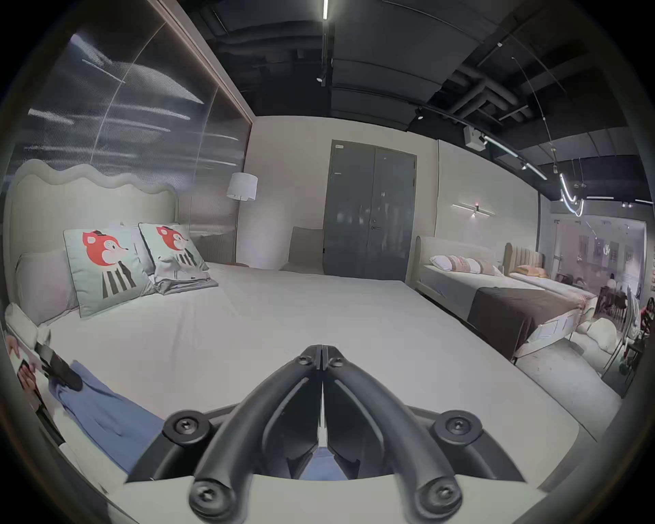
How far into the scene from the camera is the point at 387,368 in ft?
1.452

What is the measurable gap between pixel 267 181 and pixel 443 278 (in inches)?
113.37

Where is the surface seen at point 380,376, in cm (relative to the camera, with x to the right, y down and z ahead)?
(13.0, 27.6, 41.2)

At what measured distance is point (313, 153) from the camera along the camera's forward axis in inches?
107.37

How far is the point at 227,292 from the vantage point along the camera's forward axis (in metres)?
0.836

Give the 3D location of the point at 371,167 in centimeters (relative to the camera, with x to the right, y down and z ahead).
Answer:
(69.8, -151.6, 278.4)

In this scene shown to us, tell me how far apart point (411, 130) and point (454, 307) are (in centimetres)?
294.3

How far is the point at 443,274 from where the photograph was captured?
2.194 m

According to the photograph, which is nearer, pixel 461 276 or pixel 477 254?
pixel 461 276

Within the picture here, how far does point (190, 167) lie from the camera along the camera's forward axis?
1481mm

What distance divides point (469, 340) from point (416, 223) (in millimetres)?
2720

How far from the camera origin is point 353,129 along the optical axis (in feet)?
8.745

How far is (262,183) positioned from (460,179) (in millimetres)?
3460

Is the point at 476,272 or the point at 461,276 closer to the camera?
the point at 461,276

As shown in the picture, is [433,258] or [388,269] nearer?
[433,258]

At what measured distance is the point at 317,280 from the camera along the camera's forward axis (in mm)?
1250

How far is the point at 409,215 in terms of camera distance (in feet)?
9.573
